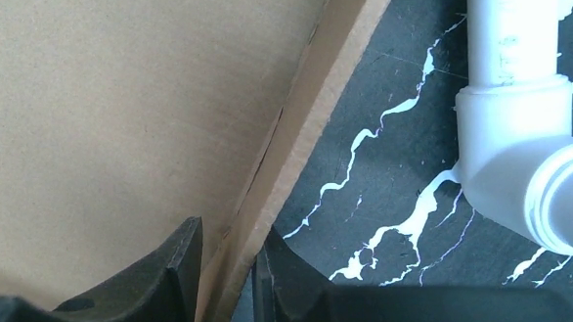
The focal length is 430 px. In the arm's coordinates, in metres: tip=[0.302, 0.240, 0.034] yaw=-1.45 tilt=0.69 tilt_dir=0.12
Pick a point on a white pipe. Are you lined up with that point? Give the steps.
White pipe: at (552, 183)
Where the gripper would land if lowered vertically: (224, 225)
Error right in the picture: about 0.090 m
Error up in the picture: about 0.021 m
Picture right, in the arm's axes = (cos(yaw), sin(yaw)) = (cos(-1.45), sin(-1.45)) = (0.121, -0.993)
Picture up, in the arm's axes = (-sin(yaw), cos(yaw)) = (0.993, 0.121)
Move = error right * picture right + error up * picture up = 0.090 * (0.121, -0.993) + 0.021 * (0.993, 0.121) = (0.032, -0.087) m
Goal = tip + move = (0.302, 0.240) + (0.032, -0.087) = (0.334, 0.153) m
Length of the move = sqrt(0.032^2 + (-0.087)^2) = 0.093 m
Lined up (within 0.02 m)? 0.093 >= 0.02, so no
